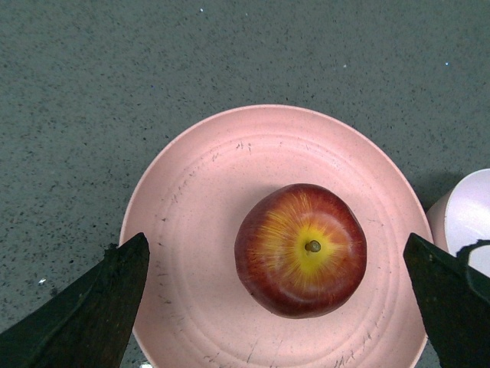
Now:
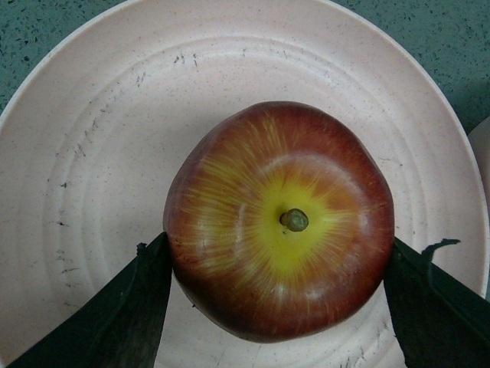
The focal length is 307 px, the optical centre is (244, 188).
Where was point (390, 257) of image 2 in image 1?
[362, 271]
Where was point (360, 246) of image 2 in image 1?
[347, 263]
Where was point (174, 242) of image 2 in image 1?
[251, 253]
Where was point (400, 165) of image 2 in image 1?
[382, 225]
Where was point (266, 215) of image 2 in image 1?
[299, 242]
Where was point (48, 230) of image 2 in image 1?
[153, 247]
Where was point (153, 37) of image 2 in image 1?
[226, 133]
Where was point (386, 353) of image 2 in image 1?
[368, 354]
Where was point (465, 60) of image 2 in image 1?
[429, 157]
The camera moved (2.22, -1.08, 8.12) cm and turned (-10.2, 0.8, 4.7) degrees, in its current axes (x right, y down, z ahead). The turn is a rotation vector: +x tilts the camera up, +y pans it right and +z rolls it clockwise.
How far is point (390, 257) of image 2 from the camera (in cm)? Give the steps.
Match in image 1: (362, 271)
Lens distortion: small
Without the rotation = (362, 271) rotated by (10.2, -0.8, -4.7) degrees = (358, 205)
Parallax in y = 205 - 257 = -52 px
Pixels from centre = 205 - 188 = 17 px
Depth = (focal length × move down - pixels from centre × move ahead) / parallax = (307 × (-1.08) - 17 × 8.12) / (-52) = (-331.56 - 138.04) / (-52) = -469.6 / (-52) = 9.0 cm
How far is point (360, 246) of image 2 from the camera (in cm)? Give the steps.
Match in image 1: (347, 263)
Lens distortion: small
Without the rotation = (347, 263) rotated by (10.2, -0.8, -4.7) degrees = (343, 199)
Parallax in y = 199 - 246 = -47 px
Pixels from centre = 199 - 188 = 11 px
Depth = (focal length × move down - pixels from centre × move ahead) / parallax = (307 × (-1.08) - 11 × 8.12) / (-47) = (-331.56 - 89.32) / (-47) = -420.88 / (-47) = 9.0 cm
